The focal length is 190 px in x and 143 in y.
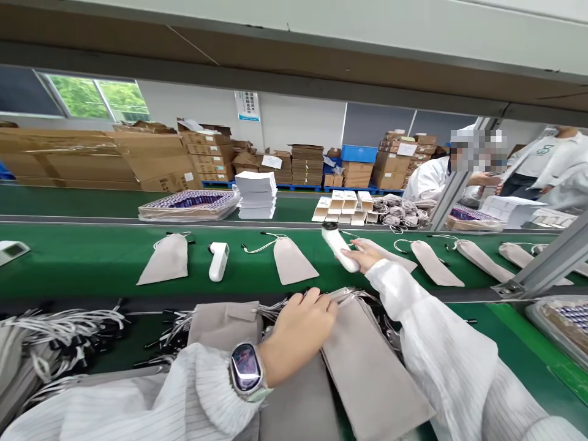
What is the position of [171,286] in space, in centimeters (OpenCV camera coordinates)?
(-23.4, 17.4, 43.5)

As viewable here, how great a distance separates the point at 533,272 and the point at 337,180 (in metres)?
3.18

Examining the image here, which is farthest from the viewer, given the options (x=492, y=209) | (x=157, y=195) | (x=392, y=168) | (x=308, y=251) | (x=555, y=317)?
(x=392, y=168)

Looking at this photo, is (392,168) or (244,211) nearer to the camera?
(244,211)

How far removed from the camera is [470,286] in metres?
0.35

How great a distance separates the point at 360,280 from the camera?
1.328 ft

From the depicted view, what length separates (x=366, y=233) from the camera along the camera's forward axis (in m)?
0.60

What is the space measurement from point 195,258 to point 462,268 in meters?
0.69

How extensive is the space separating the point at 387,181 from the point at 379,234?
3.03m

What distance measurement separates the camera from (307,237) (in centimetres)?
61.9

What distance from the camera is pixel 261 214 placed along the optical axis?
71.3 cm

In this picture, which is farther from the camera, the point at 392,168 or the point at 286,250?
the point at 392,168

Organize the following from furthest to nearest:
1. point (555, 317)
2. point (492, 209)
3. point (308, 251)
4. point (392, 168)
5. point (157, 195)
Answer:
point (392, 168) → point (157, 195) → point (492, 209) → point (308, 251) → point (555, 317)

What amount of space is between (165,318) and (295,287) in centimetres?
21.0

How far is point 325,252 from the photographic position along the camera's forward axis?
52.3cm

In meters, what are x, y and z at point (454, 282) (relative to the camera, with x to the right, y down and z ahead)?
(0.361, 0.186, 0.362)

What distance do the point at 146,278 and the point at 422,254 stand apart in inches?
24.37

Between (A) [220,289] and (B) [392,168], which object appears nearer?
(A) [220,289]

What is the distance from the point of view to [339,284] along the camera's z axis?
0.40m

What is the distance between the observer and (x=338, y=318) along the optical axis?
0.910 feet

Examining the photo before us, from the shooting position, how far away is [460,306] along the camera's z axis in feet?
1.03

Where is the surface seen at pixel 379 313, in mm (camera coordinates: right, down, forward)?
(150, 219, 310)

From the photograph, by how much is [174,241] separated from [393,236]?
62.7cm
